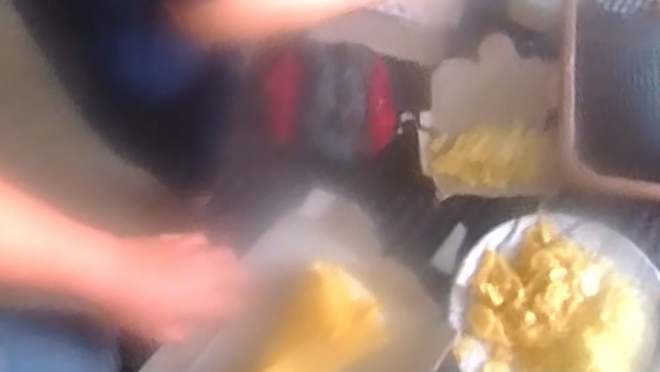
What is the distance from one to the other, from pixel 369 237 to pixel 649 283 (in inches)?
12.28

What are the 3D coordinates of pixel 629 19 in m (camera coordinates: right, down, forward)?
(0.378, -0.211, 0.904)

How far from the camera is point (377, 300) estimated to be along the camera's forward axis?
76.0 cm

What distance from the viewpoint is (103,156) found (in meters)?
1.879

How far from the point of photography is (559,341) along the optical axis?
76.3 centimetres

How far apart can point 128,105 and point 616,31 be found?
0.624m

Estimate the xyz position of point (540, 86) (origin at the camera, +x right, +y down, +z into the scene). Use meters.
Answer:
(0.253, -0.120, 0.862)

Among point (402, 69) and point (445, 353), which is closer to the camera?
point (445, 353)

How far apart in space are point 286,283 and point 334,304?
0.054 meters

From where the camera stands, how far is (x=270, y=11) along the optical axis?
66.6cm

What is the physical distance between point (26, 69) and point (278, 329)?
1.474 m

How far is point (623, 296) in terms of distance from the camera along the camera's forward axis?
2.585 feet

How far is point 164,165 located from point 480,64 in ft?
1.330

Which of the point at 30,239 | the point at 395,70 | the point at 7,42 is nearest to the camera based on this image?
the point at 30,239

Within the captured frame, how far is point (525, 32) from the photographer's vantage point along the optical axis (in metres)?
0.855

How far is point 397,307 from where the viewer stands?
2.493 ft

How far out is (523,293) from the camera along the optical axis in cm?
76.8

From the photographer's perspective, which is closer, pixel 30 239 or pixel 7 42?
pixel 30 239

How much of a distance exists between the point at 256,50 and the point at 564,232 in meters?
0.415

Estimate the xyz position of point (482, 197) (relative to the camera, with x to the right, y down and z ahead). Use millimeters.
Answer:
(172, 13, 821)

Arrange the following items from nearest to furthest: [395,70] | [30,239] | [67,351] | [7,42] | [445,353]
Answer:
1. [30,239]
2. [67,351]
3. [445,353]
4. [395,70]
5. [7,42]

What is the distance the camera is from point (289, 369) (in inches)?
28.87

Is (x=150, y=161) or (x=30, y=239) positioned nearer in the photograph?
(x=30, y=239)
